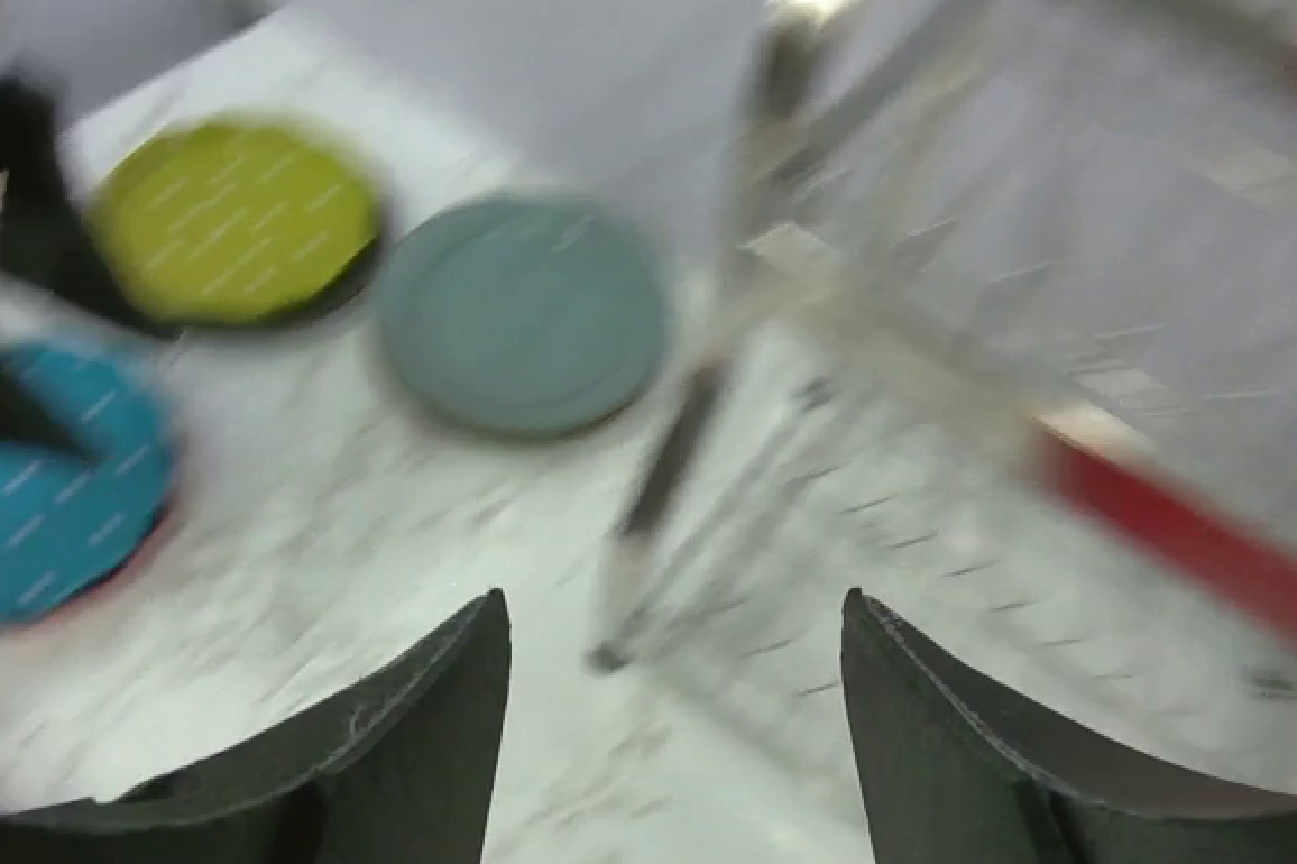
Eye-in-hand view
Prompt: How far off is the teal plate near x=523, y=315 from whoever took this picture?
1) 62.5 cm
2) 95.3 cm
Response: 1)

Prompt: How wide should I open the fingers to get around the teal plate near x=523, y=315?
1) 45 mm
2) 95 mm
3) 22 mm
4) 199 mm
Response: 4)

